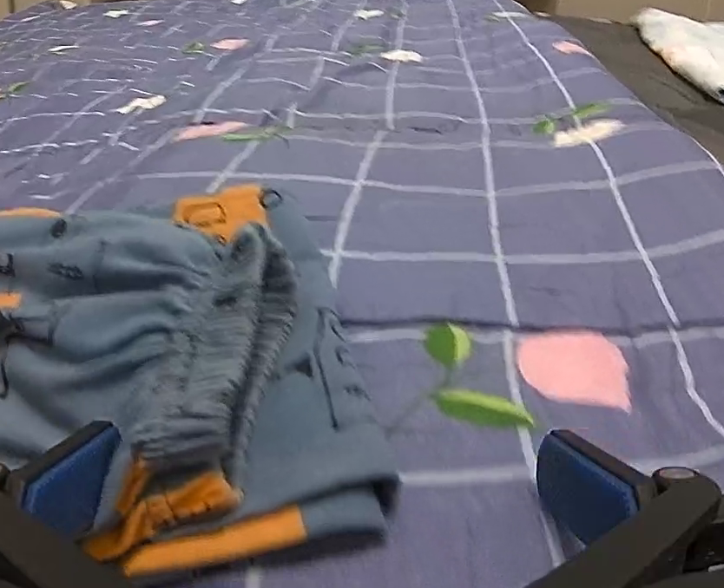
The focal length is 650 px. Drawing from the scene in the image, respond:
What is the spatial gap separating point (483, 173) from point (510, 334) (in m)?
0.15

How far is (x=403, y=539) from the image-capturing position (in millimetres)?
145

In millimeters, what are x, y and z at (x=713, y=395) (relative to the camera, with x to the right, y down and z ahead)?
(123, 35, 199)

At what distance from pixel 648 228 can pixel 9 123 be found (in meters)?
0.50

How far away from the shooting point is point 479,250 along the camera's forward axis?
0.917 ft

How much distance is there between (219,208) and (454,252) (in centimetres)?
10.2

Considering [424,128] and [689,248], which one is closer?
[689,248]

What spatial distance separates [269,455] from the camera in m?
0.16

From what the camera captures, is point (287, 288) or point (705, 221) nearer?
point (287, 288)

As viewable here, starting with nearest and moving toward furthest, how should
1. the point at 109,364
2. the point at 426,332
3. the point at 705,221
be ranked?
1. the point at 109,364
2. the point at 426,332
3. the point at 705,221

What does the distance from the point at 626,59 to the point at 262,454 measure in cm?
90.5

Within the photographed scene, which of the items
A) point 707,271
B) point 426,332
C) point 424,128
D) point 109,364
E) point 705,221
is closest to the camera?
point 109,364

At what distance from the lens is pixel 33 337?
0.17 meters

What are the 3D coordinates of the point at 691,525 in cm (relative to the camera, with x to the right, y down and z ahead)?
(4.4, 3.1, 7.3)

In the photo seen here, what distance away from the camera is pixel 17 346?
0.18 meters

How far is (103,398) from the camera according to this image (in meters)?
0.16

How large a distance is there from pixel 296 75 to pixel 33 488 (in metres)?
0.48

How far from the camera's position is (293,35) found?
0.67m

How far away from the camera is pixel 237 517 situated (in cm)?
14.4

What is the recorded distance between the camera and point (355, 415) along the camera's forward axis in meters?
0.17

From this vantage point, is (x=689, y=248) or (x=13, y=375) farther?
(x=689, y=248)

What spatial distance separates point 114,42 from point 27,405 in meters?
0.78

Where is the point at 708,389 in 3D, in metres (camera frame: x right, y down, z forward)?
(0.123, 0.034, 0.202)
